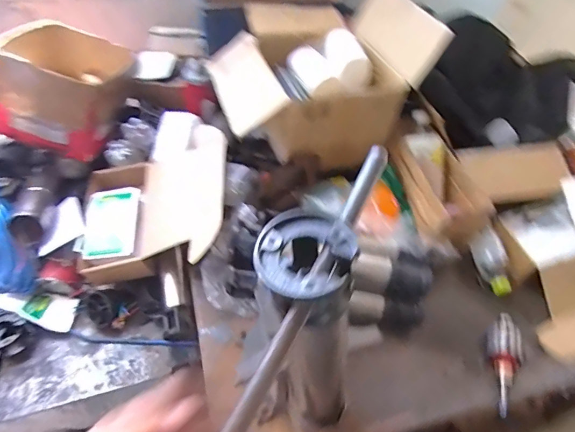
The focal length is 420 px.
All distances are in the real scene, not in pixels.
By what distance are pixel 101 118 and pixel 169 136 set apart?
0.186 meters

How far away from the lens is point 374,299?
754mm

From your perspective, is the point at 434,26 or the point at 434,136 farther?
the point at 434,136

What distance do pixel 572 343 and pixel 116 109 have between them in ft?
3.690

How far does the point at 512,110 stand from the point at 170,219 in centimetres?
85.6

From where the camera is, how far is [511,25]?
1.322 m

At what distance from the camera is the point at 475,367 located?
0.778 metres

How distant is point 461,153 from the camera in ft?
3.116

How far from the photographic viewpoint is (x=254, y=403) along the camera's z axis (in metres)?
0.286

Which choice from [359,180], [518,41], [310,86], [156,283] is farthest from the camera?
[518,41]

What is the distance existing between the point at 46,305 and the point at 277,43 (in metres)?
0.794

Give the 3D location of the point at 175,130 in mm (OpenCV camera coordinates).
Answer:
(-266, -204, 990)

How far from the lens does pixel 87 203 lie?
3.115 ft

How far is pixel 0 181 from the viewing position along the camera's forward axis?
1000mm

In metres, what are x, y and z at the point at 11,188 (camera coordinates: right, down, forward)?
(-0.676, -0.068, 1.021)

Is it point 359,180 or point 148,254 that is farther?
point 148,254

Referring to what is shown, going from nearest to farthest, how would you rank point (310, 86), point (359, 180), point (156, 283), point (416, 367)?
point (359, 180) < point (416, 367) < point (156, 283) < point (310, 86)

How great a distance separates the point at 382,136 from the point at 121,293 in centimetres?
67.8

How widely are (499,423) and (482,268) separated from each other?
0.589 metres

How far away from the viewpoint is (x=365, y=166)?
0.342 m

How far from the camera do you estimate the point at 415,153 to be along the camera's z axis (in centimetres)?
89.7

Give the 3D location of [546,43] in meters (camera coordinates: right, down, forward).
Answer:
(0.914, -0.607, 1.473)
